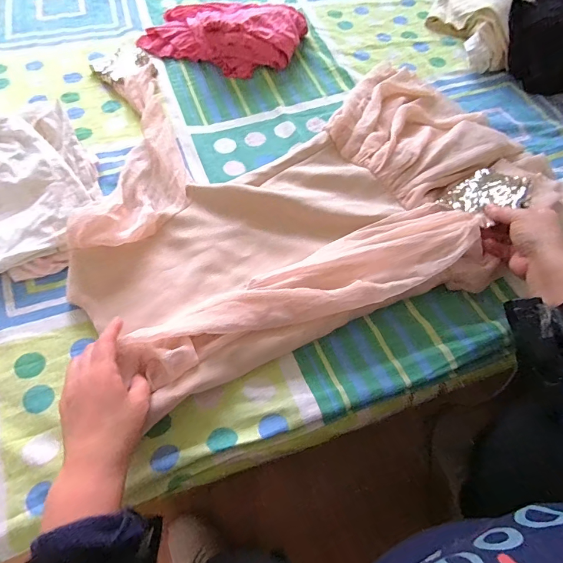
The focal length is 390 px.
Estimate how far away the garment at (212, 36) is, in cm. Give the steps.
Endpoints: (137, 39), (300, 43)
Physical size ≈ 31.4 cm
Size in pixels = √((300 - 137)² + (43 - 39)²) = 163 px
Distance = focal length × physical size / size in pixels = 390 × 31.4 / 163 = 75.1 cm
